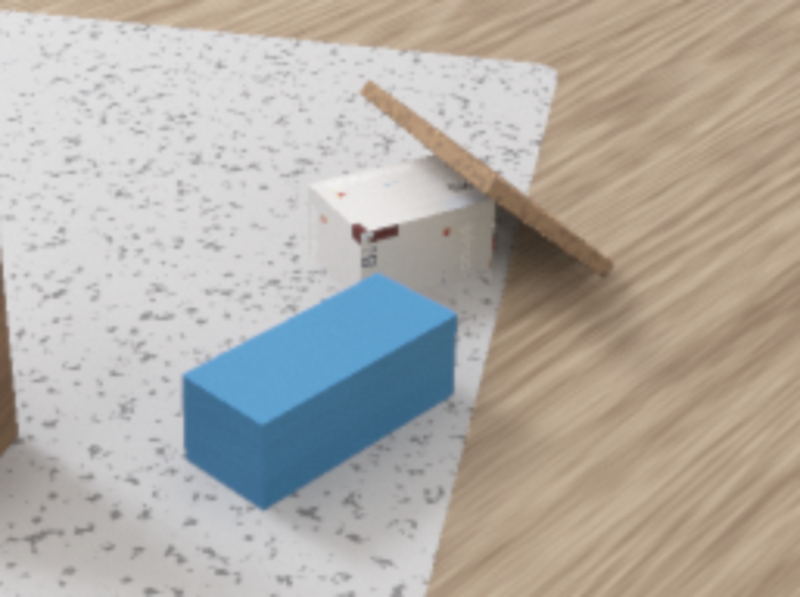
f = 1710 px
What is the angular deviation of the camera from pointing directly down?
58°.
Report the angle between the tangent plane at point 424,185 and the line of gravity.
90°.
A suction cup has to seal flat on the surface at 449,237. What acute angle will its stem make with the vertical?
90°.
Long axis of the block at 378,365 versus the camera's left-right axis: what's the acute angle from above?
47°.
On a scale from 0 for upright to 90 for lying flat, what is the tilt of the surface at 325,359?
90°.
